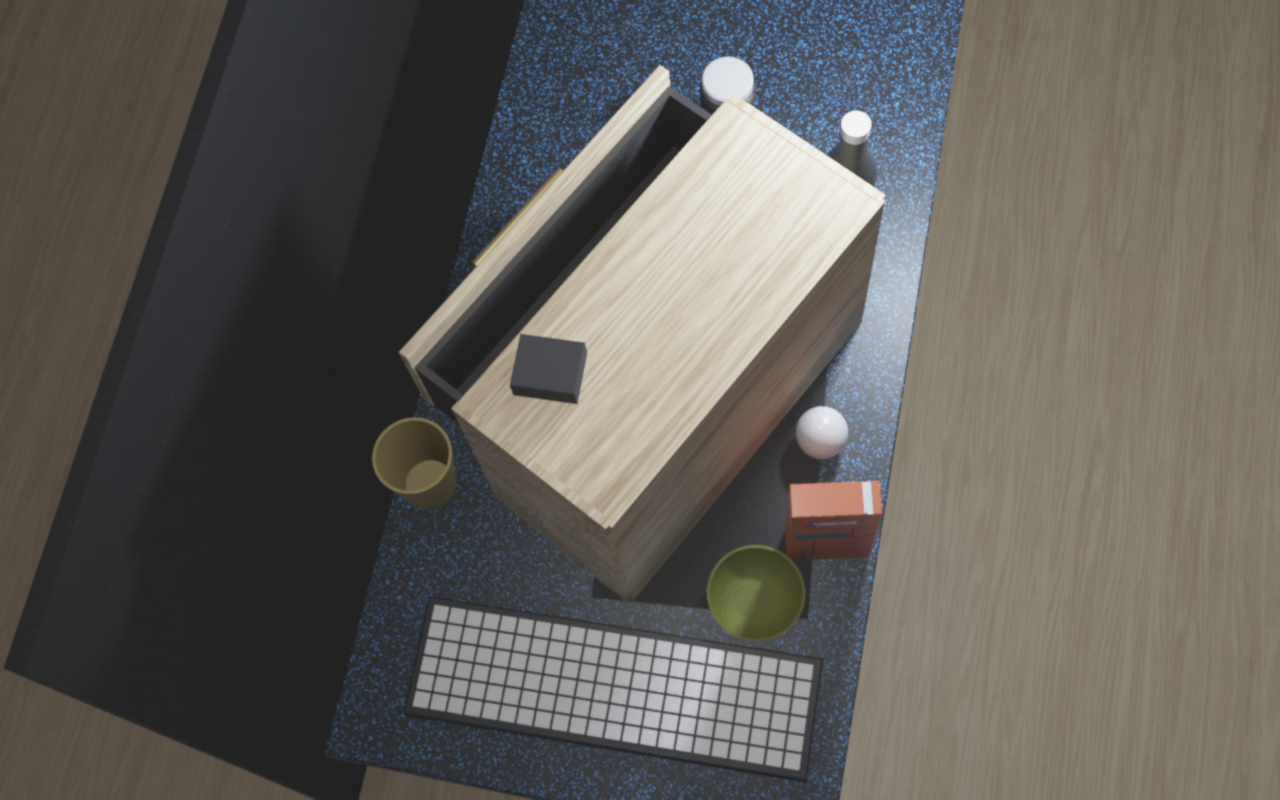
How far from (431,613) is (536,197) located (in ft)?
1.531

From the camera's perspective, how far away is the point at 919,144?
190.3 centimetres

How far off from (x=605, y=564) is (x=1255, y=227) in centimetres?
174.4

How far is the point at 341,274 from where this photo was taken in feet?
6.729

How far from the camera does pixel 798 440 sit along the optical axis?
1.746 meters

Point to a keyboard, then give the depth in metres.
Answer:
(616, 688), 1.682 metres

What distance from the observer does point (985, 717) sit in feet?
8.446

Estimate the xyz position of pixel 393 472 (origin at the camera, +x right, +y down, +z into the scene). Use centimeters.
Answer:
(-27.3, 8.0, 174.9)

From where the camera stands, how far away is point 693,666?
1.686 metres

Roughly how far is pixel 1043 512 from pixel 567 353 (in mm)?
1445

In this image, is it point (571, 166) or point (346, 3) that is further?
point (346, 3)

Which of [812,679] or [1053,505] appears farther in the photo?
[1053,505]

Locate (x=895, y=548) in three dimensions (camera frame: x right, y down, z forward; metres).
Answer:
(0.433, 0.252, 2.679)

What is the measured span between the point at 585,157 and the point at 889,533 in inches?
50.71

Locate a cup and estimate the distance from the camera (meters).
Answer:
(416,462), 1.791 meters

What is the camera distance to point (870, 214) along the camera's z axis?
5.047 ft

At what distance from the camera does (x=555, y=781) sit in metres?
1.669

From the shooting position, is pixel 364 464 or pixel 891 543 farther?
pixel 891 543

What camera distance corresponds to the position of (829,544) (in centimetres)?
167.4
